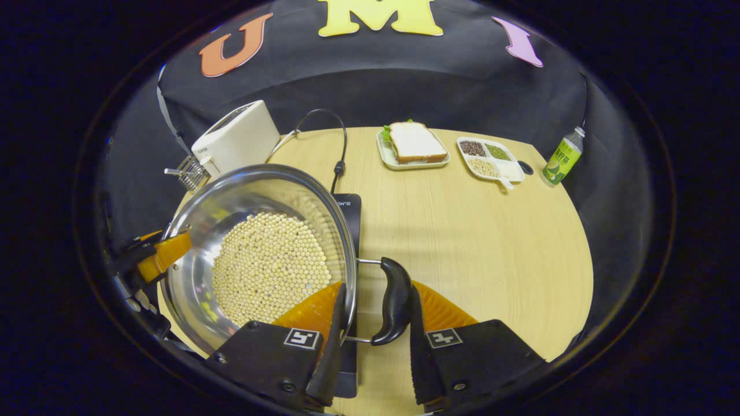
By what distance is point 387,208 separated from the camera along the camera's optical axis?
31.7 cm

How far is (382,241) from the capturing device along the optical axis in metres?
0.28

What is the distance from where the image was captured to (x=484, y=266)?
23.9 centimetres

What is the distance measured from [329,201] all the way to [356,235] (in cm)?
9.0

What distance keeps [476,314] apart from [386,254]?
0.17 metres

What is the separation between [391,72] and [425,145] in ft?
0.99

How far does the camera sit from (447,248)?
26.5cm

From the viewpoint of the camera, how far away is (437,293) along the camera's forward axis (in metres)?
0.12

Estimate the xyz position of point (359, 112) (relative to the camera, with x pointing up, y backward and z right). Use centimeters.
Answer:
(35.7, -50.7, -3.8)

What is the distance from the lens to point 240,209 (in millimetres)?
219

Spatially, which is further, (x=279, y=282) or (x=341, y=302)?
(x=279, y=282)

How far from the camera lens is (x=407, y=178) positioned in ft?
1.16

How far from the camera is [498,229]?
0.27 metres

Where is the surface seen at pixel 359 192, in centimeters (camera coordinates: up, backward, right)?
(4.2, -33.9, -2.2)

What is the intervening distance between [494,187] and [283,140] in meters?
0.56

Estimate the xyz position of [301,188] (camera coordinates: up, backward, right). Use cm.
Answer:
(2.8, -18.2, -7.3)

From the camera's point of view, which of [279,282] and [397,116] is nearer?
[279,282]

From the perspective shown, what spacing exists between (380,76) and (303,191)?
48.0 cm

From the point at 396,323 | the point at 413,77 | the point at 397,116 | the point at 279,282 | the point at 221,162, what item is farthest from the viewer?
the point at 397,116

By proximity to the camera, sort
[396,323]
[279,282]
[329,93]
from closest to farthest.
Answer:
[396,323] < [279,282] < [329,93]

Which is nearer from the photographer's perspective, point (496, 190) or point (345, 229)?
point (345, 229)

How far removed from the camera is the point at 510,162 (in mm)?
349

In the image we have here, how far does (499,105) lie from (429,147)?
16.82 inches
